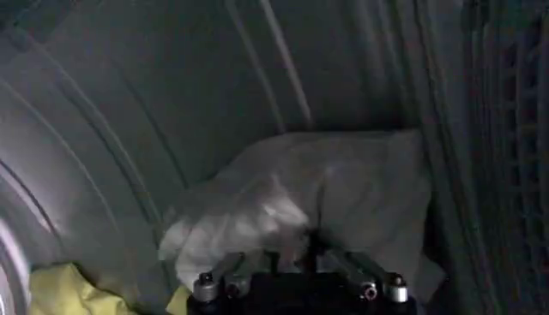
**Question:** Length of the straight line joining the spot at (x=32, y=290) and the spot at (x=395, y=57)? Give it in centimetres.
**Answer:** 65.8 cm

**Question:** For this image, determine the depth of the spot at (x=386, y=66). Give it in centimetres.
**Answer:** 19.9 cm

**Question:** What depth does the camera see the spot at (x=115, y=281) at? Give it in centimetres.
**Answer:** 40.9 cm

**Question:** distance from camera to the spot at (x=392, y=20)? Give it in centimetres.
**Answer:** 18.3 cm

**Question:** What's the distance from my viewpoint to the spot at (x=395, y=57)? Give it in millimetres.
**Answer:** 194 mm

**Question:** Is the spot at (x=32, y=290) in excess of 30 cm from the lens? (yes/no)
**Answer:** yes

